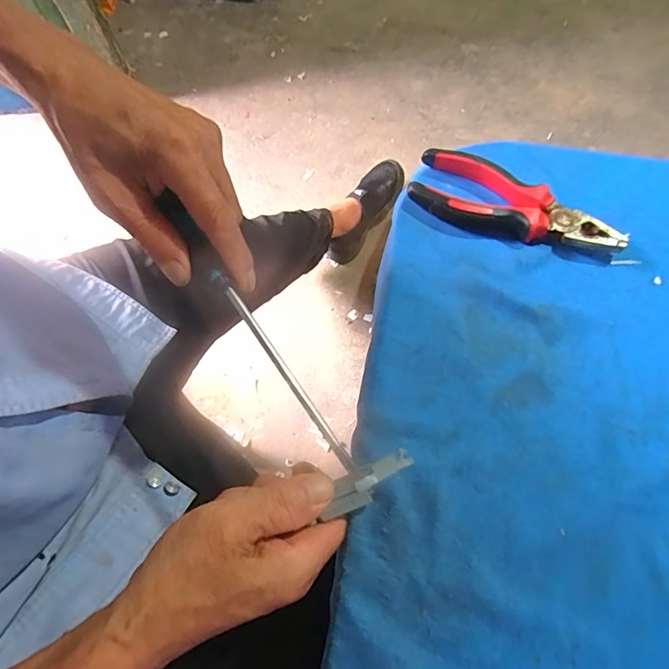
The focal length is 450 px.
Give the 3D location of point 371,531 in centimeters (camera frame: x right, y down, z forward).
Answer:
(2.2, 11.7, 26.9)

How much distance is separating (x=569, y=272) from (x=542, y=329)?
5.3 cm

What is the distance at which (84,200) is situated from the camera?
1.42 metres

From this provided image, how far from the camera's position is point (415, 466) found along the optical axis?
0.920 feet

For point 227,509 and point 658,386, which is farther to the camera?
point 658,386

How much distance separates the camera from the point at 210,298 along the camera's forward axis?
2.101ft

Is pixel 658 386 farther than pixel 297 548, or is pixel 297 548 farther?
pixel 658 386

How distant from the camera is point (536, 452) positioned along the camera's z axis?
28.8 centimetres

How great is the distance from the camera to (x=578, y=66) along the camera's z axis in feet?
4.15

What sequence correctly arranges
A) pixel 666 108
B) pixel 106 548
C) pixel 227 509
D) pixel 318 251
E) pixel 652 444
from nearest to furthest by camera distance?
pixel 227 509, pixel 652 444, pixel 106 548, pixel 318 251, pixel 666 108

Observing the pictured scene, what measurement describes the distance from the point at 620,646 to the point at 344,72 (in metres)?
1.46

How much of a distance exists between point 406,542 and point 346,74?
1394 mm

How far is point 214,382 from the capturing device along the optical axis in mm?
955

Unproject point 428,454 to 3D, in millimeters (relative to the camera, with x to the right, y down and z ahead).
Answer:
(60, 76, 287)

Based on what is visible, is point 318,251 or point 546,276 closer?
point 546,276

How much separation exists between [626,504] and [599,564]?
0.131ft

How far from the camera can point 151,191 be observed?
269 mm

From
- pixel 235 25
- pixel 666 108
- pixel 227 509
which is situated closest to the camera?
pixel 227 509

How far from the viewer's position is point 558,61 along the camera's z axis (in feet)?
4.19

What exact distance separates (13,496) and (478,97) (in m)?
1.35

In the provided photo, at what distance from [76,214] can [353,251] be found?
947mm

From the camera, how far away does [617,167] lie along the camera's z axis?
37.6 cm

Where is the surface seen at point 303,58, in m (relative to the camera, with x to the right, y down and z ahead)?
(-0.095, -0.844, 1.389)
